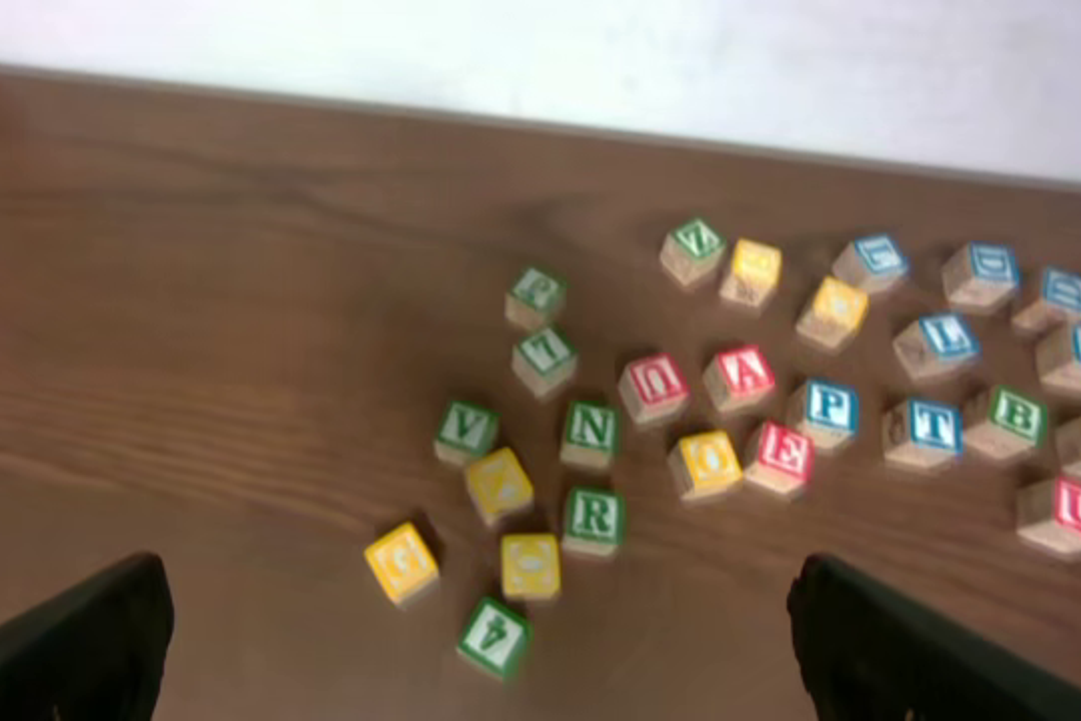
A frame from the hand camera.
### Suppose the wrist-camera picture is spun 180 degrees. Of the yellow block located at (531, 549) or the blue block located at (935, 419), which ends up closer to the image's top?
the yellow block

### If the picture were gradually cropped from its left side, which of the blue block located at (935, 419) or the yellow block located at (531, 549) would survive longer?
the blue block

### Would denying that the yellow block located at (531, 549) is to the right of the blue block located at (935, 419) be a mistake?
no

